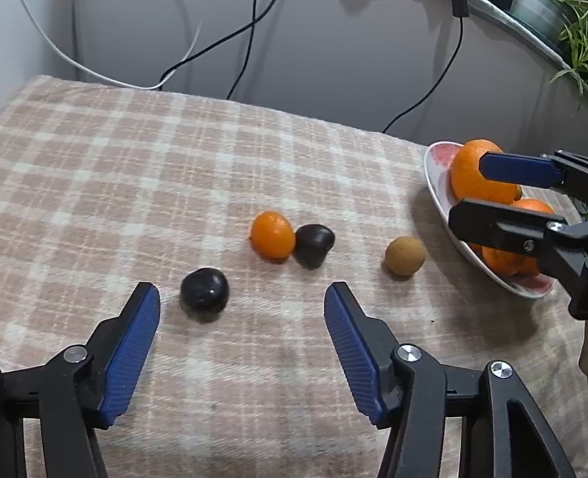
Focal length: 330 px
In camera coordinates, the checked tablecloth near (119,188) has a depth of 7.5 inches.
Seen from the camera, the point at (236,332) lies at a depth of 6.6 inches.
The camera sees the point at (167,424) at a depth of 4.9 inches.
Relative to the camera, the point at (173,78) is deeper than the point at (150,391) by 10.5 inches.
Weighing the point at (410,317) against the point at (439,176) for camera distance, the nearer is the point at (410,317).
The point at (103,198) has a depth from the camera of 7.2 inches.
